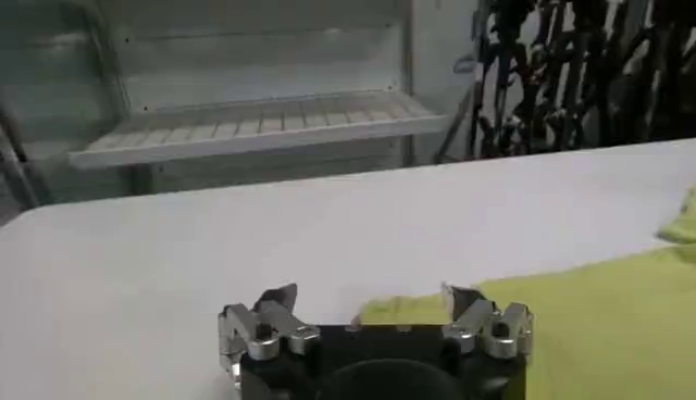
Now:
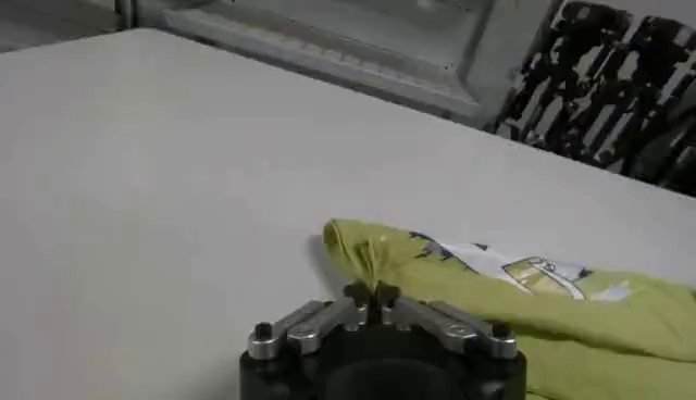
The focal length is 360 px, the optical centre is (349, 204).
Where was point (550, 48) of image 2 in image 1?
[485, 30]
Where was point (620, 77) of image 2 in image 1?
[564, 31]
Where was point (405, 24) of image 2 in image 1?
[330, 63]
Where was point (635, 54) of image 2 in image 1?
[569, 5]
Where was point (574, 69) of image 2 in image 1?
[518, 41]
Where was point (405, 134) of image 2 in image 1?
[413, 218]
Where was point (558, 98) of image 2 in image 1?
[517, 76]
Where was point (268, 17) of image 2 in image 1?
[187, 112]
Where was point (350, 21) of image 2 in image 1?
[274, 81]
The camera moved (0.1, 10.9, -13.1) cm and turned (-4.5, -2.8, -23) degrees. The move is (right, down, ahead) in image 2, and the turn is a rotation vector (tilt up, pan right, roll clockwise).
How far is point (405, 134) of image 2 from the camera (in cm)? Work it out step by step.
Same point in image 1: (413, 218)
Lens distortion: small
Corrected for the turn = (413, 218) rotated by (4.5, 2.8, 23) degrees = (426, 218)
Shift in y = 218 - 134 = 84 px
Pixels from centre = 218 - 204 = 14 px
Depth = (focal length · move down - pixels from centre · move ahead) / shift = (360 · 10.9 - 14 · (-13.1)) / 84 = (3924 - (-183.4)) / 84 = 4107.4 / 84 = 48.9 cm
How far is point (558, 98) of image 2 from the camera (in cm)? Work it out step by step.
Same point in image 1: (517, 76)
Lens distortion: small
Corrected for the turn = (517, 76) rotated by (4.5, 2.8, 23) degrees = (588, 124)
Shift in x = 588 - 558 = 30 px
Pixels from centre = 588 - 349 = 239 px
Depth = (focal length · move right - pixels from centre · move ahead) / shift = (360 · 0.1 - 239 · (-13.1)) / 30 = (36 - (-3130.9)) / 30 = 3166.9 / 30 = 105.6 cm
